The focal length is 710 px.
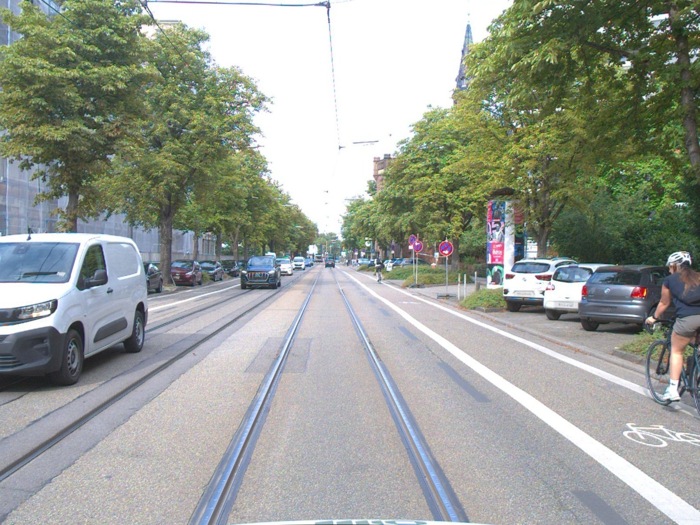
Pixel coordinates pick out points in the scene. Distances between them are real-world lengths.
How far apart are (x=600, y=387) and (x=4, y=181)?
43.4 meters

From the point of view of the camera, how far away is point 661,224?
28810mm

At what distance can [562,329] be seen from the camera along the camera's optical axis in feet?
53.7

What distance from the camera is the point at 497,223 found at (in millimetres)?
29476

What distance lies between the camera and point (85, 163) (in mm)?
23166

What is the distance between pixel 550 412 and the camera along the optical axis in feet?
24.1

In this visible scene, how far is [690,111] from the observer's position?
17163mm

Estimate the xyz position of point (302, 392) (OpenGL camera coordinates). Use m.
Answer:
(-0.55, -1.43, -8.16)

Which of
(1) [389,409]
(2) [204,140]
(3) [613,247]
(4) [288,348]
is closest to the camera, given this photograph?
(1) [389,409]

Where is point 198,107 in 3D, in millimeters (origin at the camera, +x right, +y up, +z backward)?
(-8285, 8078, -38509)

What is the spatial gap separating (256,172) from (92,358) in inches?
2255

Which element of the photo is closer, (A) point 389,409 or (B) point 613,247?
(A) point 389,409

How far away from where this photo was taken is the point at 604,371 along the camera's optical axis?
1049cm

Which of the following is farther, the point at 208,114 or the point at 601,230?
the point at 208,114

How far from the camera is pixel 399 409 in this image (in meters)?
7.32

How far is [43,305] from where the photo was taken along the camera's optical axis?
8.45 metres

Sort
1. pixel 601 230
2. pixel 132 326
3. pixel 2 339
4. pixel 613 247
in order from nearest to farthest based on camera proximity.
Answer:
pixel 2 339
pixel 132 326
pixel 613 247
pixel 601 230

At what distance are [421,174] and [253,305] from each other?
22.5 meters

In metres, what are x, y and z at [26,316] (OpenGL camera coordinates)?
(-3.86, -0.61, -8.33)

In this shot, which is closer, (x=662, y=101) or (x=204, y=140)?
(x=662, y=101)

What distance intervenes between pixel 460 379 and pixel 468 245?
172 feet

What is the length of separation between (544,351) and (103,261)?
752cm

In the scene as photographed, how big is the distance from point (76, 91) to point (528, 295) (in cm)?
1491
